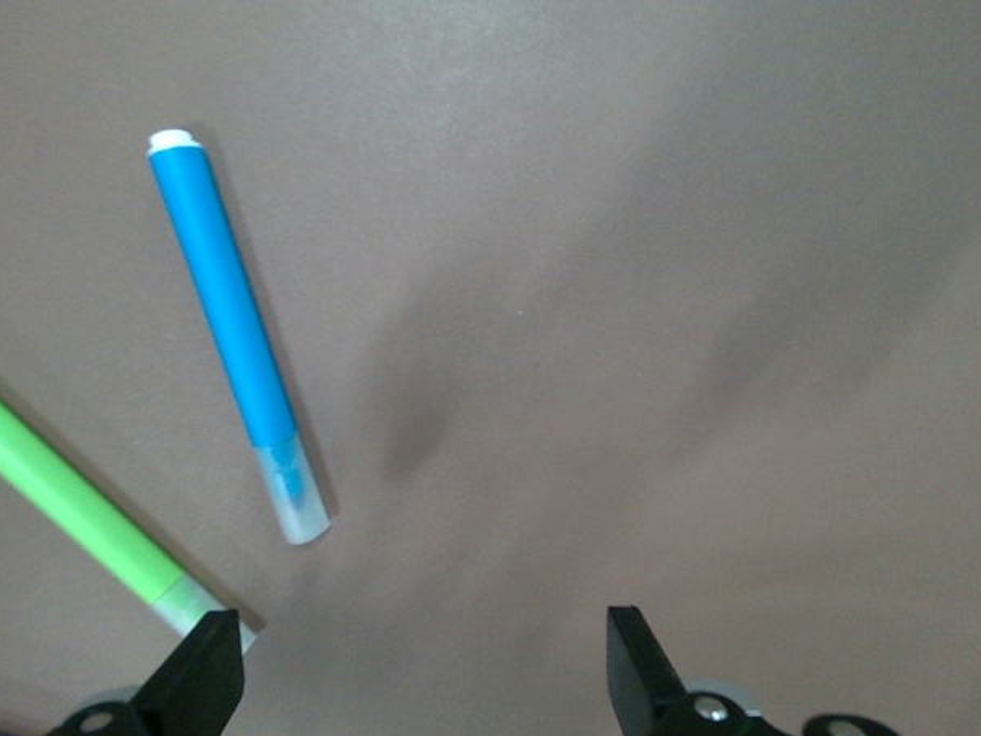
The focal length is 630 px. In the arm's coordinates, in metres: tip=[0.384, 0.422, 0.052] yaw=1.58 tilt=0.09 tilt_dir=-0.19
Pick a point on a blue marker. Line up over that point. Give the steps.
Blue marker: at (240, 365)
Going straight down, the gripper lands at: (436, 529)
Error right in the image ≈ -0.058 m
Error up in the image ≈ 0.062 m
Image right, in the arm's axes = (cos(yaw), sin(yaw)) = (cos(1.58), sin(1.58)) = (-0.009, 1.000)
Image up, in the arm's axes = (-sin(yaw), cos(yaw)) = (-1.000, -0.009)
Move = error right × image right + error up × image up = -0.058 × (-0.009, 1.000) + 0.062 × (-1.000, -0.009) = (-0.061, -0.059) m
Goal = tip + move = (0.384, 0.422) + (-0.061, -0.059) = (0.323, 0.363) m
Distance to move = √((-0.061)² + (-0.059)²) = 0.085 m
Lined up before the move (within 0.02 m)? 0.085 ≥ 0.02, so no
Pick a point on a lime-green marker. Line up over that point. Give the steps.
Lime-green marker: at (83, 511)
Going straight down, the gripper lands at: (436, 529)
Error right in the image ≈ -0.114 m
Error up in the image ≈ 0.014 m
Image right, in the arm's axes = (cos(yaw), sin(yaw)) = (cos(1.58), sin(1.58)) = (-0.009, 1.000)
Image up, in the arm's axes = (-sin(yaw), cos(yaw)) = (-1.000, -0.009)
Move = error right × image right + error up × image up = -0.114 × (-0.009, 1.000) + 0.014 × (-1.000, -0.009) = (-0.013, -0.114) m
Goal = tip + move = (0.384, 0.422) + (-0.013, -0.114) = (0.371, 0.308) m
Distance to move = √((-0.013)² + (-0.114)²) = 0.115 m
Lined up before the move (within 0.02 m)? 0.115 ≥ 0.02, so no
